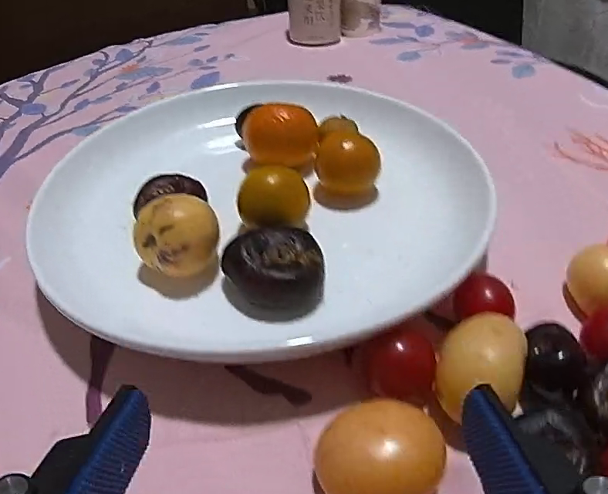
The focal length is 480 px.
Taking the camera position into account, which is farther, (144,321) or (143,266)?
(143,266)

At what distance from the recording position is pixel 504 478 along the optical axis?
0.271ft

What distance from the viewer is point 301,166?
302mm

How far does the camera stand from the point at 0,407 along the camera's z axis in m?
0.174

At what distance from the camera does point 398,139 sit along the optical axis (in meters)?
0.313

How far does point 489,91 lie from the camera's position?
429mm

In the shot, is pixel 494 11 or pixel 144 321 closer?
pixel 144 321

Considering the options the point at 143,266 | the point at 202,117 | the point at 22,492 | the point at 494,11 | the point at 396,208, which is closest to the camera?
the point at 22,492

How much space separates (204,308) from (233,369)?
33 millimetres

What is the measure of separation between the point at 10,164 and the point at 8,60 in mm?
1018

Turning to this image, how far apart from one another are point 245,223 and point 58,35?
1230mm

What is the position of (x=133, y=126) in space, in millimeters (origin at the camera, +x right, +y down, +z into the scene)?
(-121, -87, 315)

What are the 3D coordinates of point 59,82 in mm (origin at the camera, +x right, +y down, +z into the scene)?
(-304, -209, 513)

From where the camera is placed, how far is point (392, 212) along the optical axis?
0.265m

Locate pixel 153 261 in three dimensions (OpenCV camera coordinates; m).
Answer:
(-0.069, 0.006, 0.212)

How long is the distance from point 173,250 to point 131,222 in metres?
0.076

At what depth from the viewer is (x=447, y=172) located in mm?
274

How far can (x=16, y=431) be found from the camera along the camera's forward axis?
16.6 cm

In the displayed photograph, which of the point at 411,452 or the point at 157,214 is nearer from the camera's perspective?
the point at 411,452

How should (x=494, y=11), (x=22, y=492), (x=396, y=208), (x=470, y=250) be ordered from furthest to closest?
(x=494, y=11)
(x=396, y=208)
(x=470, y=250)
(x=22, y=492)

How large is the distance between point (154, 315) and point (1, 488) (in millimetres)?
146

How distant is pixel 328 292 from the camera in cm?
21.8

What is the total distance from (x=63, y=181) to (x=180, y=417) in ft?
0.555
